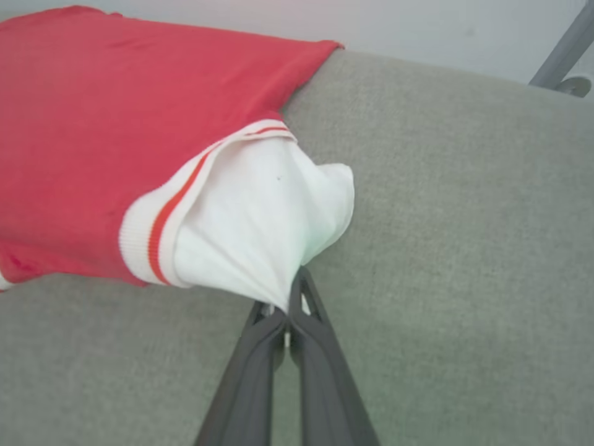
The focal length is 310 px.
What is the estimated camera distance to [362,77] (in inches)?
10.44

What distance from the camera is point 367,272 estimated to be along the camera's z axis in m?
0.183

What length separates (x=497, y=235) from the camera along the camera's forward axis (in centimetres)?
19.9

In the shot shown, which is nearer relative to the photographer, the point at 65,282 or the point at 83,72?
the point at 65,282

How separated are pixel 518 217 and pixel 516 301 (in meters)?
0.059

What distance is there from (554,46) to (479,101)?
24.6 centimetres

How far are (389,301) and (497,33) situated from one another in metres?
0.394

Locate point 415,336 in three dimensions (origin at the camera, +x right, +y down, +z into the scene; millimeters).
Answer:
(63, 61, 168)

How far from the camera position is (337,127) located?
23.5 cm

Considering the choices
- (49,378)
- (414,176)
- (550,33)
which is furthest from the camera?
(550,33)

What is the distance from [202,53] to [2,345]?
0.258 m

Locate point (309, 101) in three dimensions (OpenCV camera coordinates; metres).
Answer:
(0.009, -0.098, 0.247)

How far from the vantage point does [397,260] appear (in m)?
0.187

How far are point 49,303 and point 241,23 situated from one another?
40.8 cm

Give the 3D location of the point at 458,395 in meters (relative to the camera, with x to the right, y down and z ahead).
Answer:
(0.081, 0.087, 0.157)

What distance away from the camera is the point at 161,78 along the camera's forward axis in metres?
0.246

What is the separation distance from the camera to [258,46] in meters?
0.268

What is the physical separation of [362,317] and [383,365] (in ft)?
0.085

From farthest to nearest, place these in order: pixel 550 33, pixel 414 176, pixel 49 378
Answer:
pixel 550 33
pixel 414 176
pixel 49 378

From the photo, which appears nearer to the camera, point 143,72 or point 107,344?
point 107,344

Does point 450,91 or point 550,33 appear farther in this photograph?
point 550,33

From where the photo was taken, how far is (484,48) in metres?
0.394

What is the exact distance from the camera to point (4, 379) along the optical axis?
0.155 m
